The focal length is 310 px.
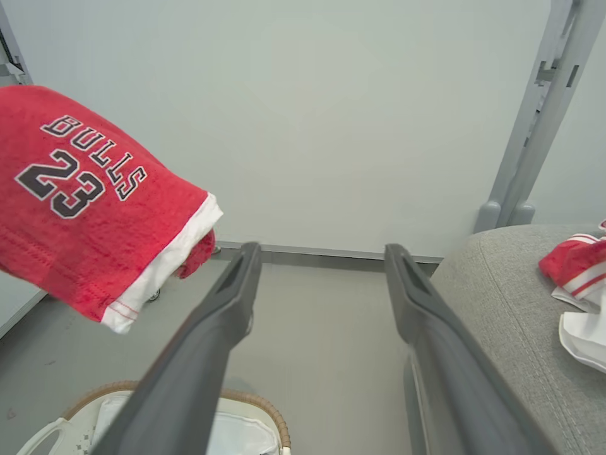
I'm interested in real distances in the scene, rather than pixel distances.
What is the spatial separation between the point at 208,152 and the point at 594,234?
651mm

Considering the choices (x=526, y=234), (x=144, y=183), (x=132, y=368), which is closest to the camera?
(x=144, y=183)

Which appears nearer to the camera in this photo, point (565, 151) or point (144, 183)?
point (144, 183)

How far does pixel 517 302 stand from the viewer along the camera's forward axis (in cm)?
28.7

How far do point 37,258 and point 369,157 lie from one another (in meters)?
0.550

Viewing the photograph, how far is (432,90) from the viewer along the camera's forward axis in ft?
1.751

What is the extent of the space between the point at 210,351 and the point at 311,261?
2.549ft

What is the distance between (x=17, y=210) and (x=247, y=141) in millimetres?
497

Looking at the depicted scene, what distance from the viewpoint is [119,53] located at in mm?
570

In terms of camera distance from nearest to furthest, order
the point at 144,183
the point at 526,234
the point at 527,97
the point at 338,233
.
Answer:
1. the point at 144,183
2. the point at 526,234
3. the point at 527,97
4. the point at 338,233

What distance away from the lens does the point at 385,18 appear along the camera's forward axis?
0.485 m

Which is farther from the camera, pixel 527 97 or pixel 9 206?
pixel 527 97

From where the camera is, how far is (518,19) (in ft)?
1.504

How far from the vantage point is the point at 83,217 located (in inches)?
7.44

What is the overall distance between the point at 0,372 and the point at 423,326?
857mm

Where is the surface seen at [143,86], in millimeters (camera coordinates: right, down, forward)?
(-311, -275, 602)

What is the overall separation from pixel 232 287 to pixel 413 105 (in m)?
0.565

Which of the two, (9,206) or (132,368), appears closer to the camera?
(9,206)

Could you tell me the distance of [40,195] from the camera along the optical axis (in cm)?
17.6

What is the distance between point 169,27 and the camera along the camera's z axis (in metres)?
0.535

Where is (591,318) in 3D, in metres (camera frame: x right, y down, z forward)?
(0.225, 0.071, 0.227)

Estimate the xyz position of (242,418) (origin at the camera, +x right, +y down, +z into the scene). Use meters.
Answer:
(-0.081, 0.256, 0.413)

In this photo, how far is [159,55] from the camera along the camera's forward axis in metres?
0.564
